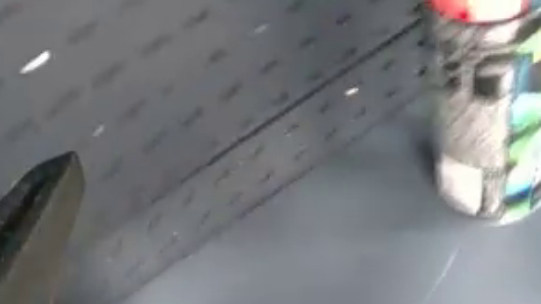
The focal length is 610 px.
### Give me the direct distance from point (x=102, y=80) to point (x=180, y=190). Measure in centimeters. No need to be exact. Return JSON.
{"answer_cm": 9}

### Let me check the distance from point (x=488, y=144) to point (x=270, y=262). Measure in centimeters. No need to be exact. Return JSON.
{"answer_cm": 14}

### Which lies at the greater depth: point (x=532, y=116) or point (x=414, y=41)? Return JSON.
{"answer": "point (x=414, y=41)"}

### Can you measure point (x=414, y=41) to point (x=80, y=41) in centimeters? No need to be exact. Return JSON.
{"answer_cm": 19}

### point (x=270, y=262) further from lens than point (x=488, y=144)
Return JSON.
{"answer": true}

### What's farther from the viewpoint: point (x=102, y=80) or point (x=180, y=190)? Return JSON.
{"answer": "point (x=180, y=190)"}

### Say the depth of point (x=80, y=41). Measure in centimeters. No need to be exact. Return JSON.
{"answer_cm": 25}

